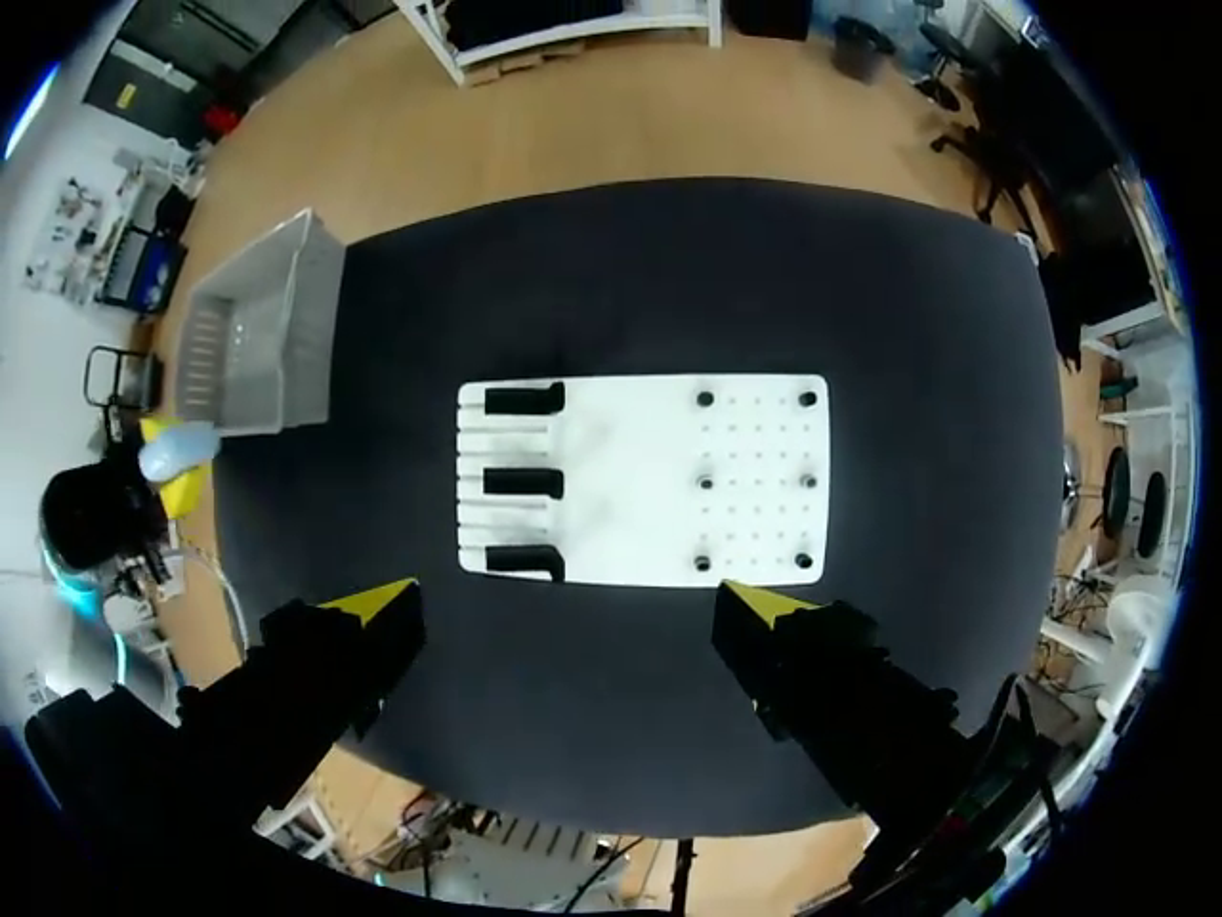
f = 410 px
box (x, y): (258,346)
